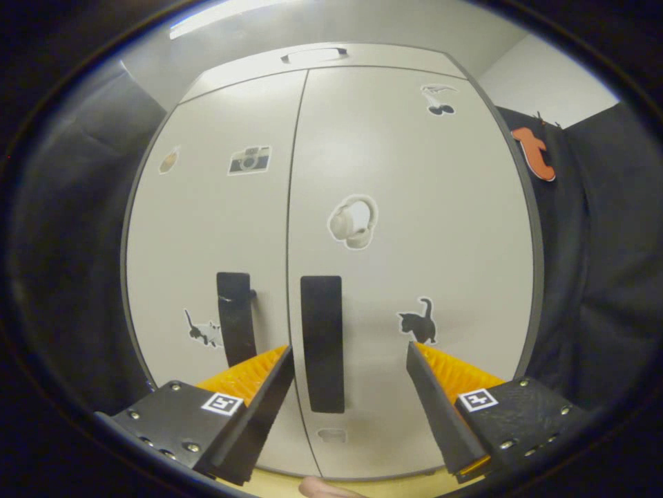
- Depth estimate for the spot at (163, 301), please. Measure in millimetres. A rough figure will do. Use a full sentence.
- From where the picture was taken, the spot at (163, 301) is about 213 mm away.
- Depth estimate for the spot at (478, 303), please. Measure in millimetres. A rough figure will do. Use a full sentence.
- From where the picture was taken, the spot at (478, 303) is about 177 mm away.
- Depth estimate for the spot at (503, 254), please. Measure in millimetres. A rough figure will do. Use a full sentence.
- From where the picture was taken, the spot at (503, 254) is about 177 mm away.
